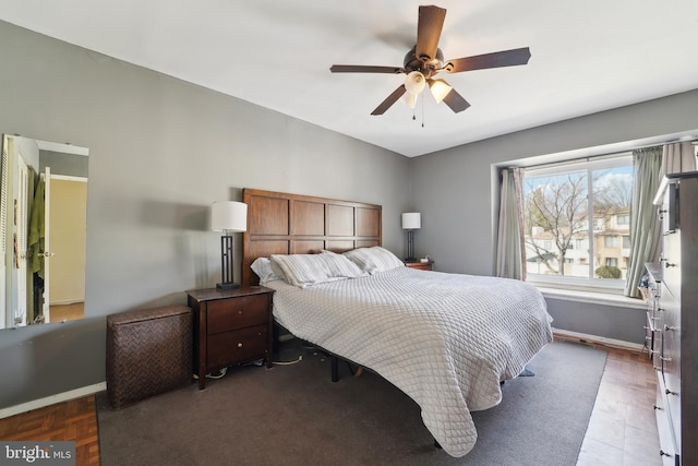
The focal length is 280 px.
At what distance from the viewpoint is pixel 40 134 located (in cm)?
197

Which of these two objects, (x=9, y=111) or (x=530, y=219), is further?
(x=530, y=219)

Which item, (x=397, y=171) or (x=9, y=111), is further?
(x=397, y=171)

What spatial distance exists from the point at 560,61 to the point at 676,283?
202cm

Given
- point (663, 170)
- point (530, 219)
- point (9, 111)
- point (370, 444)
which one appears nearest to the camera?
point (370, 444)

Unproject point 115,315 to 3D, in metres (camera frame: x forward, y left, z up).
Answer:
(2.04, 1.72, -0.61)

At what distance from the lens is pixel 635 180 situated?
3244 millimetres

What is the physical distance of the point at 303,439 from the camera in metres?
1.62

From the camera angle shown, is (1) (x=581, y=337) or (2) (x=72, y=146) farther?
(1) (x=581, y=337)

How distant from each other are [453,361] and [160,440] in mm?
1728

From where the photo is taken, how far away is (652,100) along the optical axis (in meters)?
2.89

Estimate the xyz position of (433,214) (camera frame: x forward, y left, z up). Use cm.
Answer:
(473, -144, 32)

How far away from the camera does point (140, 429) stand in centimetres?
170

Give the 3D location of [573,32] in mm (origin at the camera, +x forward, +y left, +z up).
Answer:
(1941, -1572, 1407)

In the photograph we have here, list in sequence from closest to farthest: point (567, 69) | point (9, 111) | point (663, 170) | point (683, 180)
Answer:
point (683, 180)
point (9, 111)
point (567, 69)
point (663, 170)

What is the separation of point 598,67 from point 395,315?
2714 millimetres

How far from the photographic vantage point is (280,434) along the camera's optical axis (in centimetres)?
166

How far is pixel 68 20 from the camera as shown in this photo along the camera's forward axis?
185 cm

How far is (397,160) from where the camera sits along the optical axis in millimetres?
4855

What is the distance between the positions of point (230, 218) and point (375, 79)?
5.89ft

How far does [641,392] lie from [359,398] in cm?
218

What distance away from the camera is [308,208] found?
11.4 feet

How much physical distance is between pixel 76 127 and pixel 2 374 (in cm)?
176
